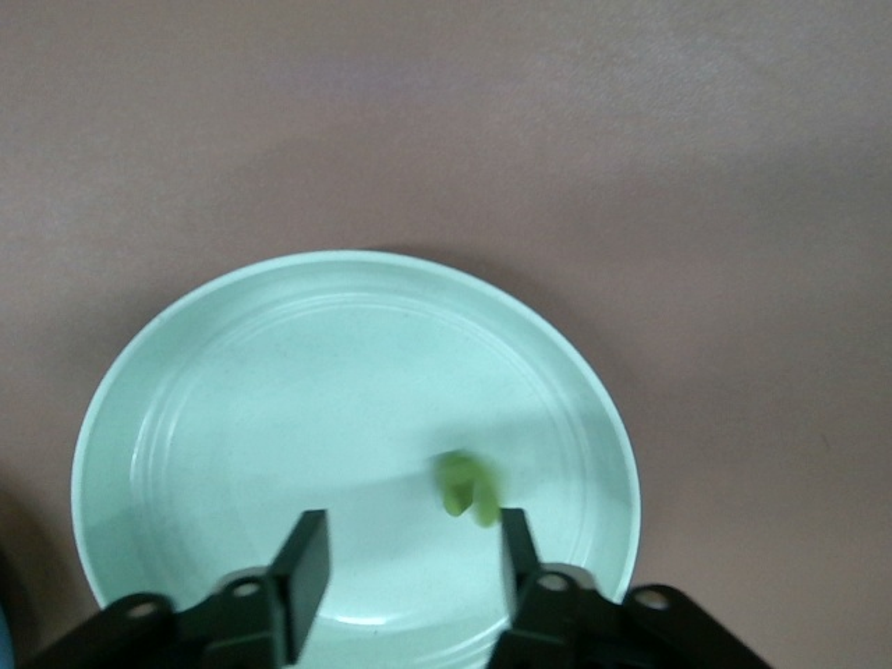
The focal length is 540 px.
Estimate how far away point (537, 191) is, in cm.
19.3
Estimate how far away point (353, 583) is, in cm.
22.1
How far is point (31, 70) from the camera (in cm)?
18.3
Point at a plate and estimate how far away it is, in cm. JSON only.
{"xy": [311, 379], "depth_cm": 20.0}
